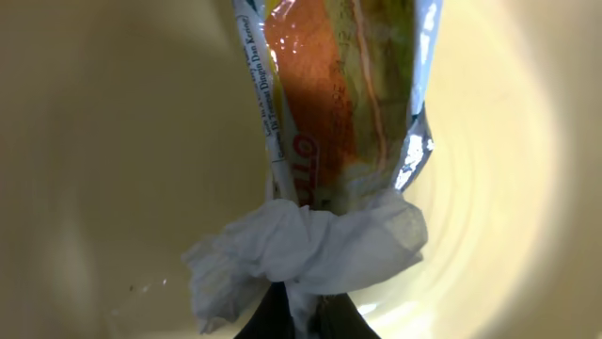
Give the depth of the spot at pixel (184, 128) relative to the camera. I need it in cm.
9.4 cm
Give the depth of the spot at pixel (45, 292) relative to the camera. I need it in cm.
8.3 cm
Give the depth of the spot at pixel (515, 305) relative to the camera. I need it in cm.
10.3 cm
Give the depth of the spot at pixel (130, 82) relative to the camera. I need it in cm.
8.8 cm
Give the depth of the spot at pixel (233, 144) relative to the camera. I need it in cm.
9.7 cm
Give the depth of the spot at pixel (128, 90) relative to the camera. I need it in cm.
8.8 cm
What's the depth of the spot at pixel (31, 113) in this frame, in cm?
7.8 cm
